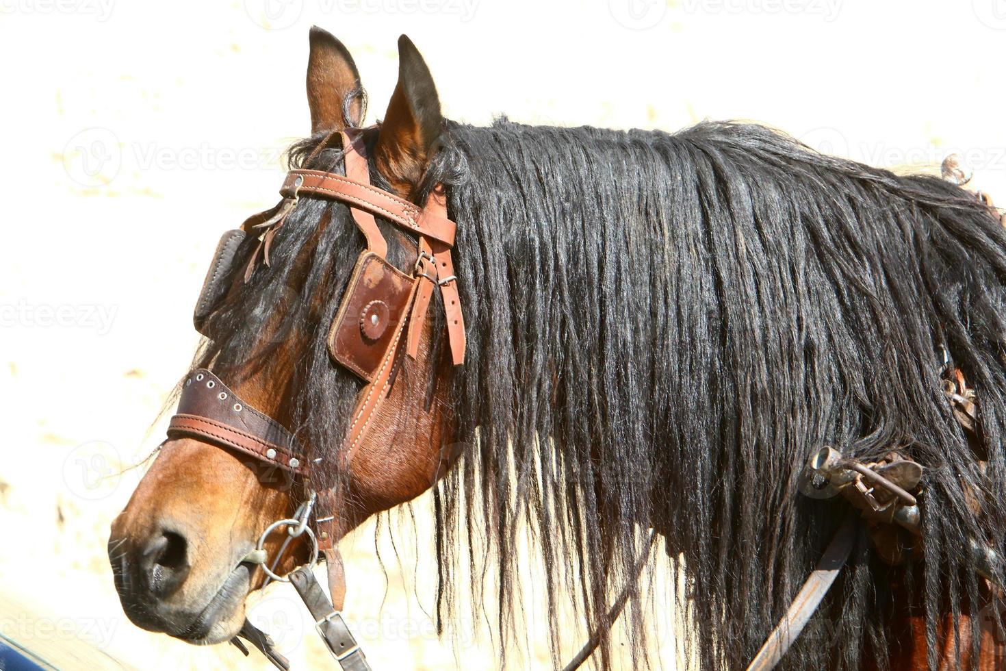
The estimated depth of the surface at column 384, row 204 from the camera is 1195 mm.
The camera sees the leather blinder cup near column 369, row 315 at a depth of 1161 mm.
The depth of the surface at column 527, row 390 is 1215 mm.
The brown leather strap near column 376, row 387 has a depth from the camera of 1187 mm.
The depth of the metal ring near column 269, row 531 is 1165 mm.
